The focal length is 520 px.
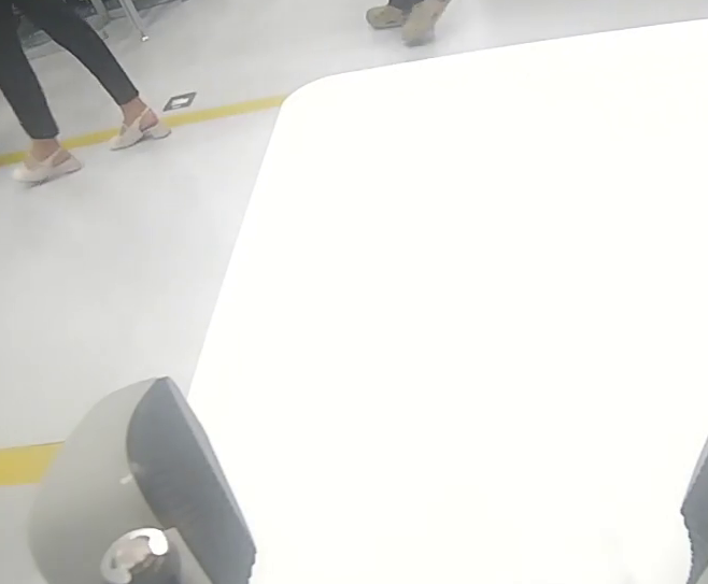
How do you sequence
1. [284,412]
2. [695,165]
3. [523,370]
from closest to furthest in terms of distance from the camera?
[523,370], [284,412], [695,165]

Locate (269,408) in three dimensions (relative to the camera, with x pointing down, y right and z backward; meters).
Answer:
(0.061, -0.045, -0.278)

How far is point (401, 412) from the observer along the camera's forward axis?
9.94 inches

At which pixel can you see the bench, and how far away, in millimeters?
(597,209), 319 millimeters

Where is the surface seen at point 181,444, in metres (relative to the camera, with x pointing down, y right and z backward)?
(0.030, -0.034, -0.104)

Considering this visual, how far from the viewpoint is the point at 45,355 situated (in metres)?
1.590

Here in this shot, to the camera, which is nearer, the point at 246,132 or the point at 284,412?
the point at 284,412

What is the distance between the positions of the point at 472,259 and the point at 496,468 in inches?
5.54

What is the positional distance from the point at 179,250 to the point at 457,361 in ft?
5.277

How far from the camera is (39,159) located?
2.310m

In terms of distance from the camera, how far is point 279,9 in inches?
116.67

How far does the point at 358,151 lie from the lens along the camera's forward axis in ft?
1.421

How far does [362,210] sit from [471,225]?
0.265 feet

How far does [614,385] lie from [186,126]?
2374 mm

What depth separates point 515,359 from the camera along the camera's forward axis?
255mm

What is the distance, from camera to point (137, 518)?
0.278 ft

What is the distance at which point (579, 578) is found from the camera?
0.171 m
